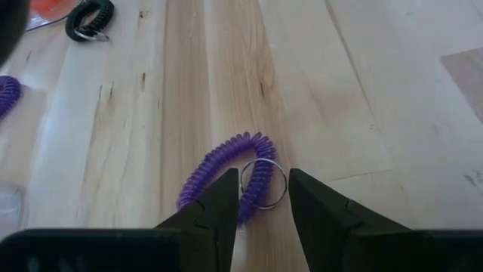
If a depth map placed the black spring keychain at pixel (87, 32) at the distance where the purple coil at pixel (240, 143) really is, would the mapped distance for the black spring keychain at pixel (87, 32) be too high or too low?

too low

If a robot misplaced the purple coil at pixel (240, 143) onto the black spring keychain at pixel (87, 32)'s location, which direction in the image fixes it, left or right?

right

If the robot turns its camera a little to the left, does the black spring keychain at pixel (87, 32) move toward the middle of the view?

yes

